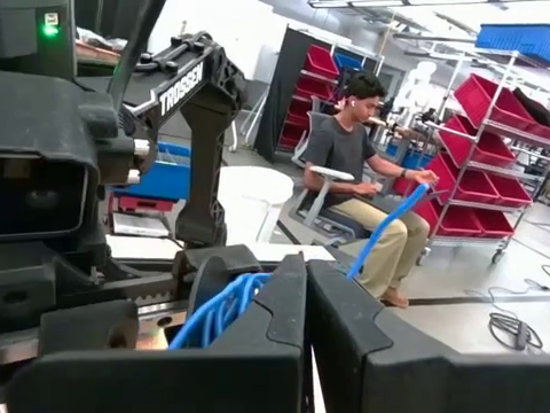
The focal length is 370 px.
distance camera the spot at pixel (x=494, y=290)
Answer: 3.10 metres
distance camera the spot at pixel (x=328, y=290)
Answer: 0.08 metres
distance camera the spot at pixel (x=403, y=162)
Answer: 3.52 metres
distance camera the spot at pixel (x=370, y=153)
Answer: 2.37 metres
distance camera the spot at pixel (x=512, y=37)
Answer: 2.67 metres
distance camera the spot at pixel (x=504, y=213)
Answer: 3.58 metres
